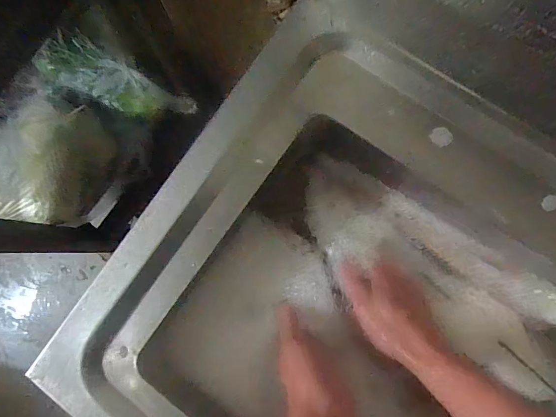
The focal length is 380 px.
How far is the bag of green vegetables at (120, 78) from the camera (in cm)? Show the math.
Edge pixels: (56, 30), (193, 113)
True size: about 37.7 cm
Apparent size = sqrt((193 - 56)^2 + (113 - 30)^2) = 160 px
Depth = focal length * true size / apparent size = 380 * 37.7 / 160 = 89.5 cm
